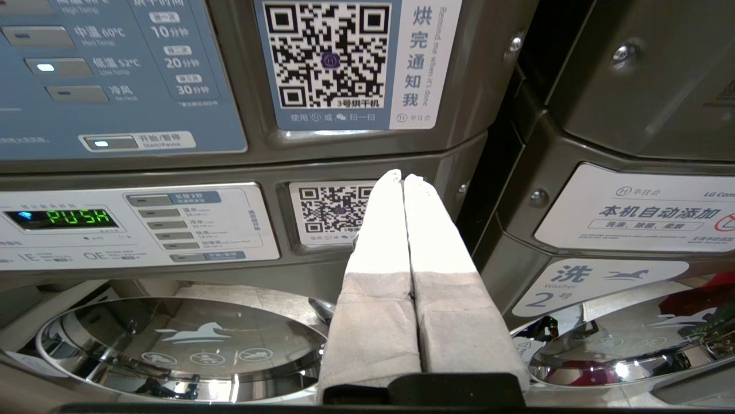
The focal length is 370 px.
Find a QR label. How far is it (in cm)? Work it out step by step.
Location: (328, 36)
Edge pixels: (270, 55), (388, 56)
Size in the image = sqrt((388 - 270)^2 + (56 - 55)^2) = 118 px
Real size ≈ 6.5 cm
Depth = focal length * real size / size in the image = 370 * 6.5 / 118 = 20.4 cm
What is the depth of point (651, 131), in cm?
25.9
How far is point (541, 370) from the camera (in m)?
0.734
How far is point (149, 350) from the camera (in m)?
0.573
